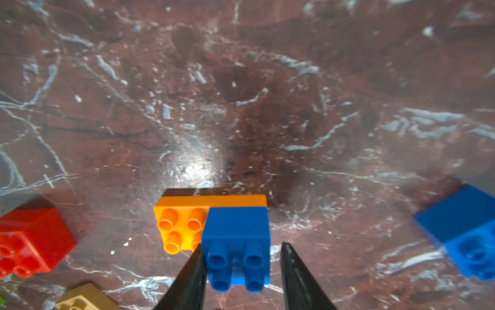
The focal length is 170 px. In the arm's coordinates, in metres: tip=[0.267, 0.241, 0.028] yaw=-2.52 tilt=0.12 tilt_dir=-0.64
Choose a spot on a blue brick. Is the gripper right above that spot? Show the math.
Blue brick: pixel (236, 233)
Going straight down, the gripper lands at: (244, 251)
Offset right in the image ≈ -0.005 m
Offset up in the image ≈ 0.019 m
Image right, in the arm's axes = (cos(yaw), sin(yaw)) = (cos(-2.52), sin(-2.52)) = (-0.813, -0.582)
Image up, in the arm's axes = (-sin(yaw), cos(yaw)) = (0.582, -0.813)
Move = offset right · image right + offset up · image up = -0.005 · (-0.813, -0.582) + 0.019 · (0.582, -0.813) = (0.015, -0.013) m
Goal = tip + move = (0.267, 0.241) + (0.015, -0.013) = (0.282, 0.228) m
Distance to move = √(0.015² + (-0.013)²) = 0.01985 m
Lined up (within 0.02 m)? 0.01985 < 0.02, so yes
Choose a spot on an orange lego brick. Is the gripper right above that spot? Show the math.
Orange lego brick: pixel (181, 212)
Going straight down, the gripper lands at: (244, 251)
Offset right in the image ≈ -0.036 m
Offset up in the image ≈ 0.016 m
Image right, in the arm's axes = (cos(yaw), sin(yaw)) = (cos(-2.52), sin(-2.52)) = (-0.813, -0.582)
Image up, in the arm's axes = (-sin(yaw), cos(yaw)) = (0.582, -0.813)
Move = offset right · image right + offset up · image up = -0.036 · (-0.813, -0.582) + 0.016 · (0.582, -0.813) = (0.039, 0.008) m
Goal = tip + move = (0.267, 0.241) + (0.039, 0.008) = (0.306, 0.249) m
Distance to move = √(0.039² + 0.008²) = 0.040 m
Lined up (within 0.02 m)? 0.040 ≥ 0.02, so no
